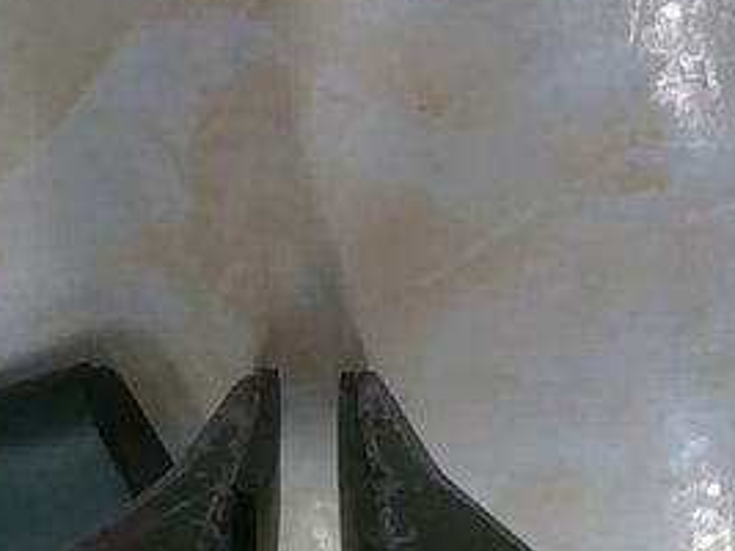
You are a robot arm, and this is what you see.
From the viewpoint of this photo, the spot at pixel (37, 538) is 150 millimeters away.
The spot at pixel (708, 166) is at a depth of 139 millimeters.
The camera's distance to the spot at pixel (656, 392) is greater than its distance to the spot at pixel (378, 477) by 47 millimeters.
The distance from the spot at pixel (37, 538) to the spot at pixel (656, 392) is 81 millimeters.
From the viewpoint of this photo, the spot at pixel (257, 9) is 127 millimeters away.
The camera is separated from the spot at pixel (513, 122) by 135 millimeters.
